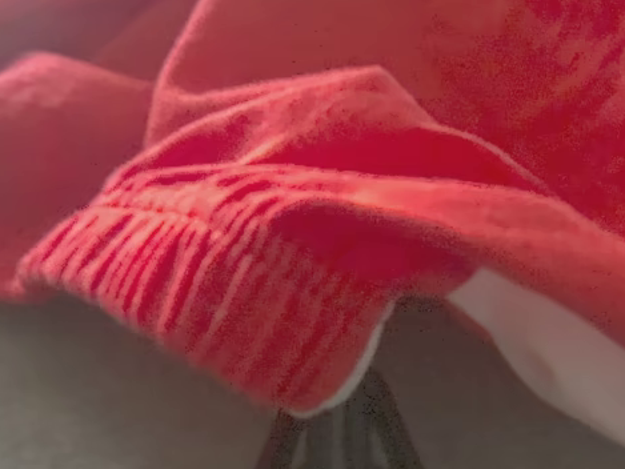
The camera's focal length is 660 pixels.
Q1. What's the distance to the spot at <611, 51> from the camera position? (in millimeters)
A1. around 143 mm

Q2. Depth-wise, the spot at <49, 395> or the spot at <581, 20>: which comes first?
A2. the spot at <49, 395>

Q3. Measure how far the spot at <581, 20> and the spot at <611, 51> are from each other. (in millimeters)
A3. around 10 mm

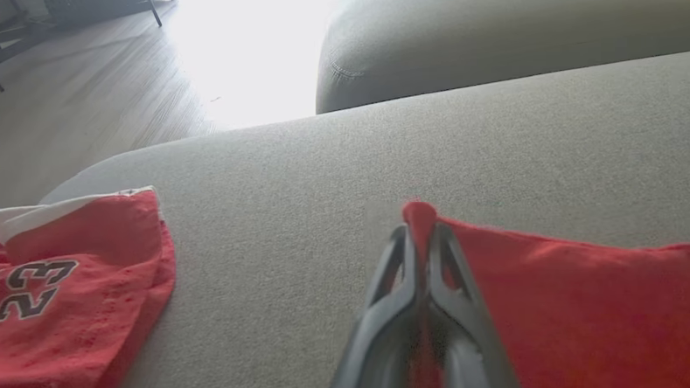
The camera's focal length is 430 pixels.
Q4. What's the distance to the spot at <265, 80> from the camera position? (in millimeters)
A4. around 1382 mm

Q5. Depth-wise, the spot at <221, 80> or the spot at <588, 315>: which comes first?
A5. the spot at <588, 315>

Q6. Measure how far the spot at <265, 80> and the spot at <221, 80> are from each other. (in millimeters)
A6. around 159 mm

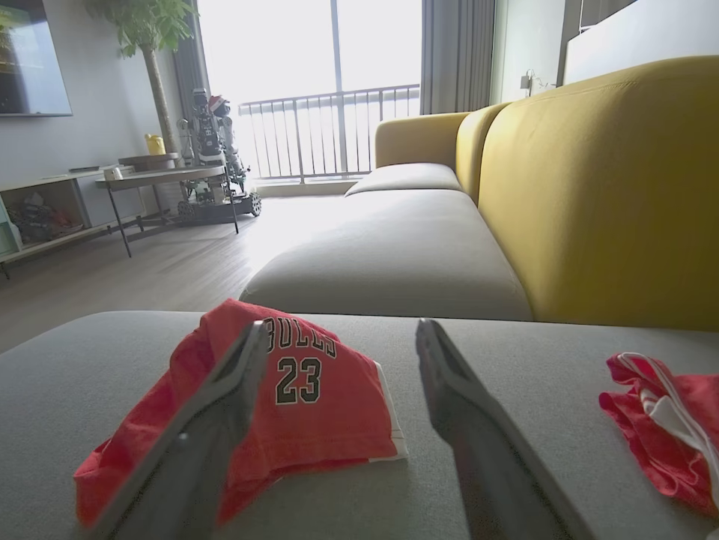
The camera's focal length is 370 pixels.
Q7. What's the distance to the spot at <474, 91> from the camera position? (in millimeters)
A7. around 3137 mm

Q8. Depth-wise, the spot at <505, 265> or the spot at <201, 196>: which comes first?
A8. the spot at <505, 265>

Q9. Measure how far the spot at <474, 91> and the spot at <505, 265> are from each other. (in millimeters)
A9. around 2867 mm

